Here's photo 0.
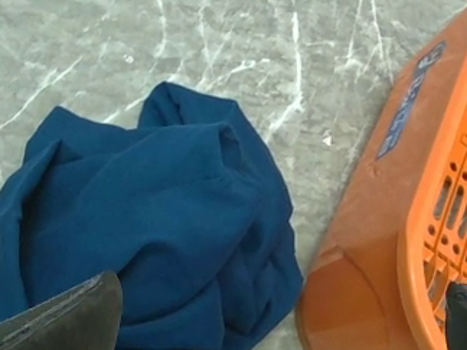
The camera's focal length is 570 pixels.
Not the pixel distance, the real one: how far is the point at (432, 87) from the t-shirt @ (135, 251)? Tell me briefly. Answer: Straight-line distance, the point at (432, 87) to the t-shirt @ (135, 251): 24.0 cm.
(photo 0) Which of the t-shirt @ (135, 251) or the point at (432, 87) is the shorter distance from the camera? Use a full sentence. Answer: Of the t-shirt @ (135, 251) and the point at (432, 87), nearest the camera position is the t-shirt @ (135, 251).
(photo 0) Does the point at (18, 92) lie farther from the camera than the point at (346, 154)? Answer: No
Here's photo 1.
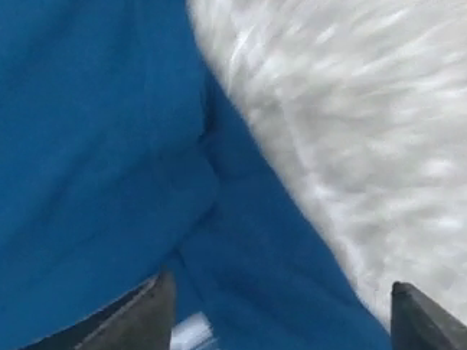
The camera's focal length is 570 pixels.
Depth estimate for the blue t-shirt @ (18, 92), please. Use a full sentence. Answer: Seen from the camera, the blue t-shirt @ (18, 92) lies at a depth of 26.7 cm.
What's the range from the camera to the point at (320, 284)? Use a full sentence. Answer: Looking through the camera, the point at (320, 284) is about 30.4 cm away.
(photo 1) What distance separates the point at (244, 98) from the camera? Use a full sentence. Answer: Seen from the camera, the point at (244, 98) lies at a depth of 30.2 cm.
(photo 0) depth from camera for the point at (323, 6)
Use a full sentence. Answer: The range from the camera to the point at (323, 6) is 55.0 cm.
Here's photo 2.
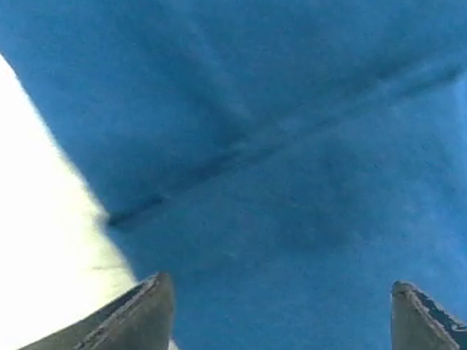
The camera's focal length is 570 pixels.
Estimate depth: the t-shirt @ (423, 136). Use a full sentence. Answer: Relative to the camera, the t-shirt @ (423, 136) sits at a depth of 20.7 cm.
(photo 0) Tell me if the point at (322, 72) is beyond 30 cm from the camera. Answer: Yes
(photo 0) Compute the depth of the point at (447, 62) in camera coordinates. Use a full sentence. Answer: The distance from the camera to the point at (447, 62) is 38.9 cm.
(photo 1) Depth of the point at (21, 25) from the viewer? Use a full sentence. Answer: In camera coordinates, the point at (21, 25) has a depth of 26.9 cm.
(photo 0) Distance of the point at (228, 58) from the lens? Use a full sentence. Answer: Looking through the camera, the point at (228, 58) is about 48.4 cm away.
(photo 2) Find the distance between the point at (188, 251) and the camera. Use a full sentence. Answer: The z-distance from the camera to the point at (188, 251) is 19.2 cm.
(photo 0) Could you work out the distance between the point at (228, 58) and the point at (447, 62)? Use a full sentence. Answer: The distance of the point at (228, 58) from the point at (447, 62) is about 18.1 cm.
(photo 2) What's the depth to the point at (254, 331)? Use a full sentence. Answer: The camera sees the point at (254, 331) at a depth of 20.7 cm.
